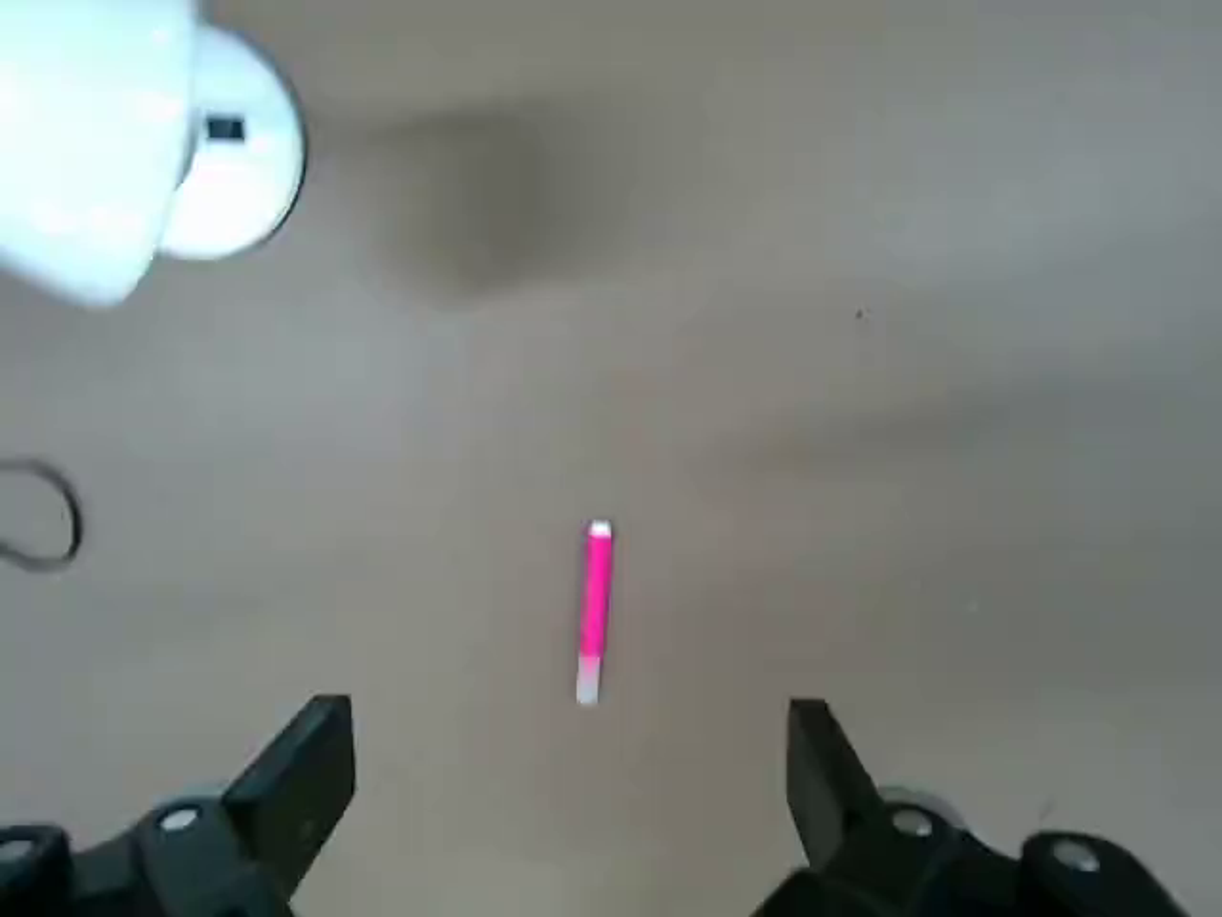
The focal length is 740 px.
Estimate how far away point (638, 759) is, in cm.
54.9
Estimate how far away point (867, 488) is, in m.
0.508
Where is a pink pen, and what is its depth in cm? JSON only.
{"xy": [600, 543], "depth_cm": 51.0}
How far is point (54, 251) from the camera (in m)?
0.215
